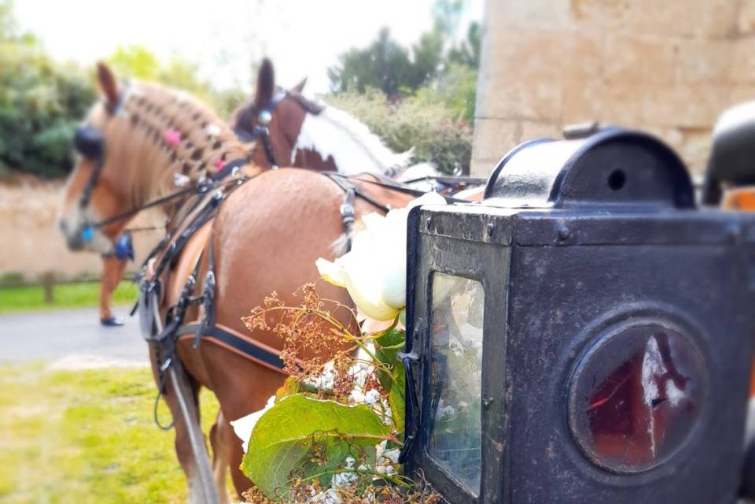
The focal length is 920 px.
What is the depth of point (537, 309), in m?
0.446
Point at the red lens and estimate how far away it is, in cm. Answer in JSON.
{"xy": [637, 398], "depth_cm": 45.6}
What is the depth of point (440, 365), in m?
0.504
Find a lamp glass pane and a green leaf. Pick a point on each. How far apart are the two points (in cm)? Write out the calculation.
Lamp glass pane: pixel (457, 376), depth ≈ 49.4 cm
Green leaf: pixel (303, 433), depth ≈ 50.2 cm
Gap in the image plane ≈ 8.9 cm
Depth gap = 50.2 - 49.4 = 0.8 cm
Total distance = sqrt(gap in the image plane^2 + depth gap^2) = sqrt(8.9^2 + 0.8^2) = 8.9 cm
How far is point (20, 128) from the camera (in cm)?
68.5
